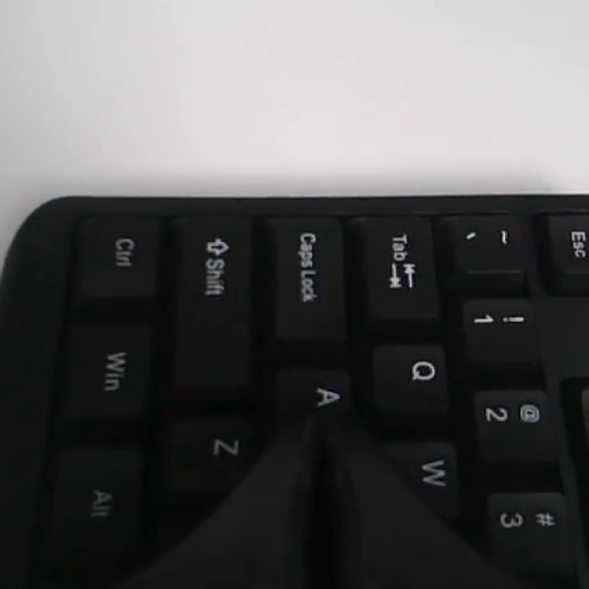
**Question:** At a 3 cm opening, is the key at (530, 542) too wide for the gripper fingers?
[a] Yes
[b] No
**Answer:** b

**Question:** The keyboard at (497, 335) doesn't move. Which direction in the frame, up or down, does the key have to travel to reach it?
[a] up
[b] down
**Answer:** a

**Question:** To get the key to the horizontal middle of the wrist-camera image, which way does it need to be moved sideways?
[a] right
[b] left
**Answer:** b

